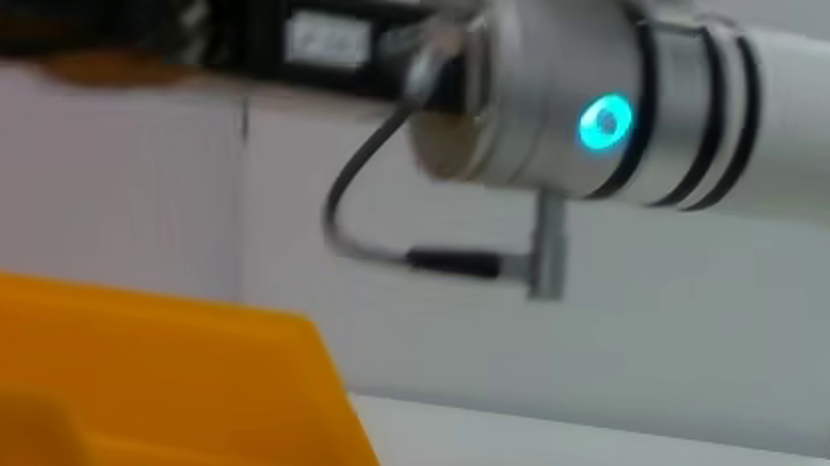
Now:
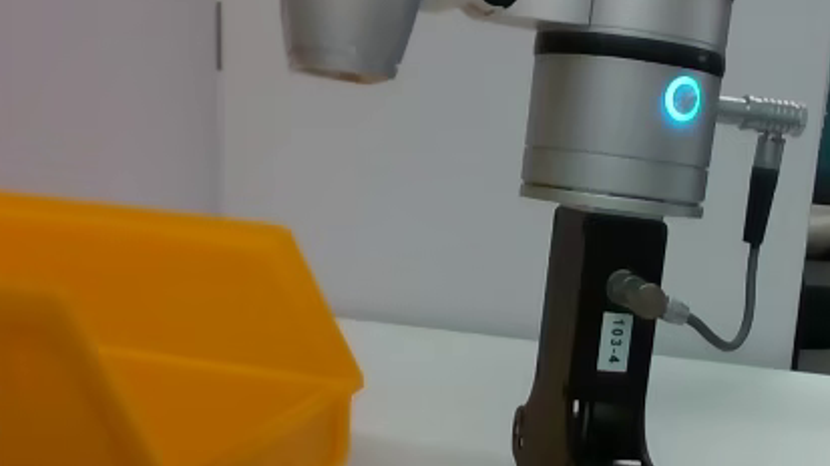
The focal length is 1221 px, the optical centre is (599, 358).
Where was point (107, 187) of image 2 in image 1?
[126, 262]
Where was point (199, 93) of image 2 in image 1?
[225, 164]
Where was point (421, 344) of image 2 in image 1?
[444, 425]
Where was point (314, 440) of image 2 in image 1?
out of view
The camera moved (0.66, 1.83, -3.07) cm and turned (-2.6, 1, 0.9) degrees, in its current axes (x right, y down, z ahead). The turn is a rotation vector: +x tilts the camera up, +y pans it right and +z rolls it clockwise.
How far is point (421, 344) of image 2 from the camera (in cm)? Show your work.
Match in image 1: (444, 425)
Lens distortion: small
Without the rotation = (444, 425) rotated by (2.6, -1, -0.9) degrees = (423, 372)
Parallax in y = 372 - 344 = 28 px
Pixels from centre = 372 - 358 = 14 px
Depth = (focal length · move down - pixels from centre · move ahead) / parallax = (1221 · 1.83 - 14 · (-3.07)) / 28 = (2234.43 - (-42.98)) / 28 = 2277.41 / 28 = 81.3 cm
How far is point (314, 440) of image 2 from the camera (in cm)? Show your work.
Match in image 1: out of view, so can't triangulate
Estimated depth ≈ 47.4 cm
